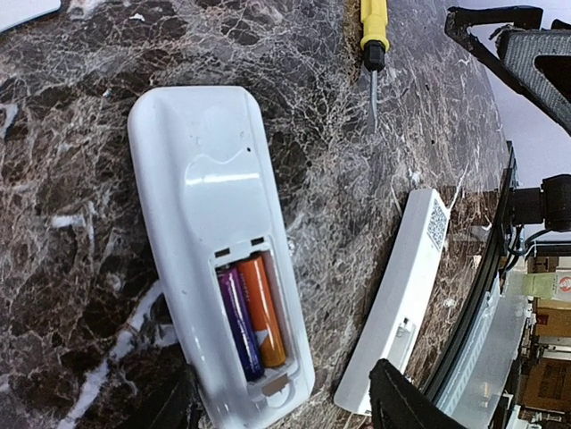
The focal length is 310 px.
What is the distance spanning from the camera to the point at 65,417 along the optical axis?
0.07 meters

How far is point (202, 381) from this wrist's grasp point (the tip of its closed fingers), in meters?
0.03

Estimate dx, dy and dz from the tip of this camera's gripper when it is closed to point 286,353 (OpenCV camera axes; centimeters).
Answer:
(0.1, -0.2, 1.5)

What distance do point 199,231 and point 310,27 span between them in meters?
0.14

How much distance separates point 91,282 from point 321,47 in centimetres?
16.1

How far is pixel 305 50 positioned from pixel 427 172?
142 millimetres

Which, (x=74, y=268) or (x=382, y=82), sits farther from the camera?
(x=382, y=82)

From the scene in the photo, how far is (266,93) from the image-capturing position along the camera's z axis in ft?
0.43

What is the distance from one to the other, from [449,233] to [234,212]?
0.23 meters

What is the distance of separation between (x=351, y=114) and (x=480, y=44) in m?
0.11

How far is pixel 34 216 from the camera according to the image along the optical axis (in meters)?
0.07

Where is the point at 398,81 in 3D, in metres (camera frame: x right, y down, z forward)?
(0.092, -0.102, 0.206)

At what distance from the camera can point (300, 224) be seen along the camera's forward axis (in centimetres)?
14.0

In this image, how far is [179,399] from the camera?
7.5cm

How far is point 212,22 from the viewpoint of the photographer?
0.375 feet

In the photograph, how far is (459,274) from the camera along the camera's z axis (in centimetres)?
26.9

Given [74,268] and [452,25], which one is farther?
[452,25]

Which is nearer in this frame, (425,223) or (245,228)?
(245,228)

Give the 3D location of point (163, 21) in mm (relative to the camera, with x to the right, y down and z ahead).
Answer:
(-46, -78, 101)

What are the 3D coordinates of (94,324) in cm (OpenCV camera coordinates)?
(-6.1, 3.6, 8.4)

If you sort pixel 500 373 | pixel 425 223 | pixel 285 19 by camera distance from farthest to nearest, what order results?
pixel 500 373, pixel 425 223, pixel 285 19

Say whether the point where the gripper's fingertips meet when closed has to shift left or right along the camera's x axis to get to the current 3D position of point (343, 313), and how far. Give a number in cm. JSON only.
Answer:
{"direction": "right", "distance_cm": 3.2}

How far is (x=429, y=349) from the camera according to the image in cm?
22.6

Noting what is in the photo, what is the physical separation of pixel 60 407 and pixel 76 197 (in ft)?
0.24

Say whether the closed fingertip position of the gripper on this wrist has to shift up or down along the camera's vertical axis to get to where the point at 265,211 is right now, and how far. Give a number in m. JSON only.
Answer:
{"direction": "up", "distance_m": 0.055}

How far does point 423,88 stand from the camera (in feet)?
0.77

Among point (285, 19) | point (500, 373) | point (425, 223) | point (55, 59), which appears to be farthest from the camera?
point (500, 373)
